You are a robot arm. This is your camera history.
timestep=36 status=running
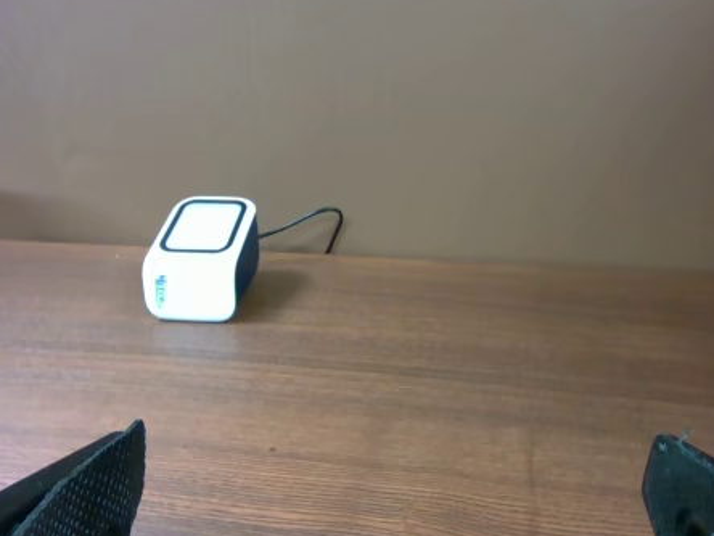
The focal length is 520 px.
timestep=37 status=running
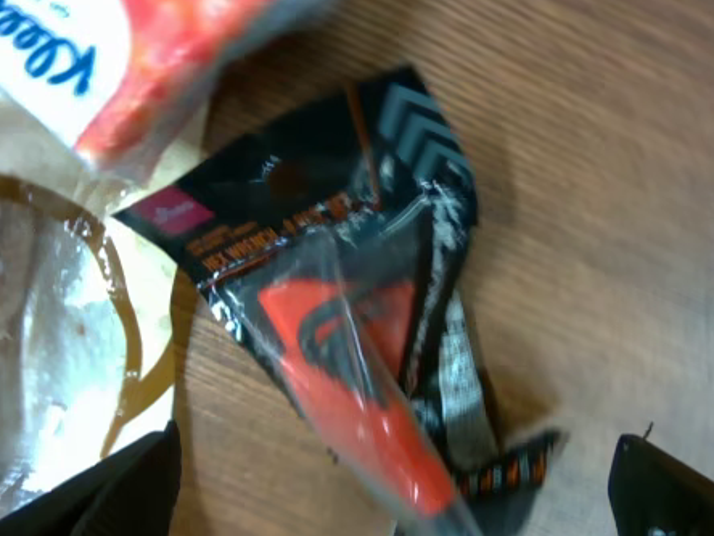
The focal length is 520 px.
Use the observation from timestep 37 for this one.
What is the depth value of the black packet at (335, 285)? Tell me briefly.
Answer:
11.1 centimetres from the camera.
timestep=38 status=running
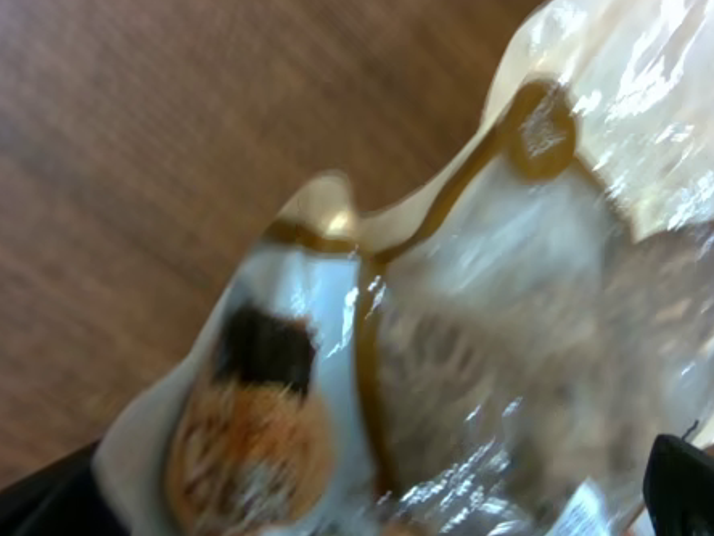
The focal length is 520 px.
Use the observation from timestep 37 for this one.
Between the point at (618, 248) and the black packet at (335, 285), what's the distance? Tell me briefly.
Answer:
approx 7.0 centimetres
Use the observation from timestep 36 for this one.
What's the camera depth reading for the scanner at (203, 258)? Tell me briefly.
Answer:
I'd say 49.1 centimetres.
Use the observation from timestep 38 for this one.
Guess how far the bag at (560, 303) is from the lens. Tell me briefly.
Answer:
Roughly 13.1 centimetres from the viewpoint.
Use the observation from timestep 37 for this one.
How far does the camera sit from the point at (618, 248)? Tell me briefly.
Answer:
Close to 12.4 centimetres.
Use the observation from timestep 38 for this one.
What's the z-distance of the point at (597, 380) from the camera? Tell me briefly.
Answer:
About 13.7 centimetres.
